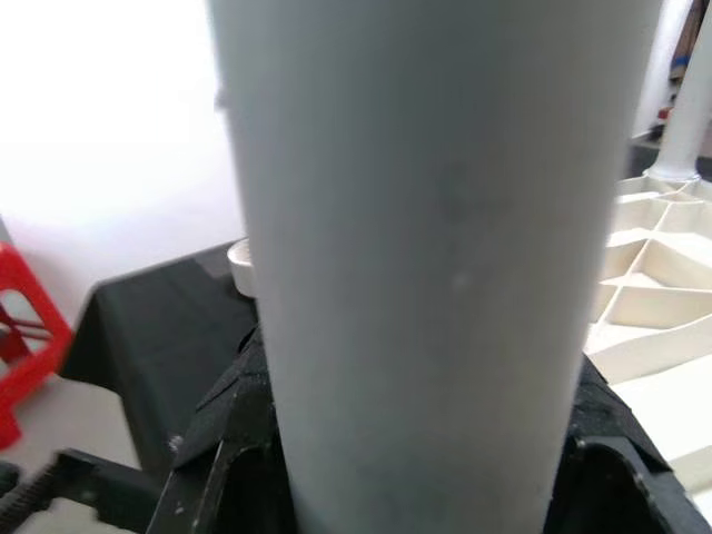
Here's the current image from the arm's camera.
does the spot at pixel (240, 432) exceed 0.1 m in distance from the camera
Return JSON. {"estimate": false}
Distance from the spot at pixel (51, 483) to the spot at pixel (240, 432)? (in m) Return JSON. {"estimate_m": 0.203}
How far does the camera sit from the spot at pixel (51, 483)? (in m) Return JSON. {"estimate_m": 0.204}
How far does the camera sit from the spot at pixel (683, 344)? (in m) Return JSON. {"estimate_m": 0.282}
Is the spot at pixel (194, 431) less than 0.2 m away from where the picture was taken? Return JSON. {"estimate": true}
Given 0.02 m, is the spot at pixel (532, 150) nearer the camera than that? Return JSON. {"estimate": false}
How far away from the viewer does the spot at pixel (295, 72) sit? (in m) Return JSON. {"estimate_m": 0.041}
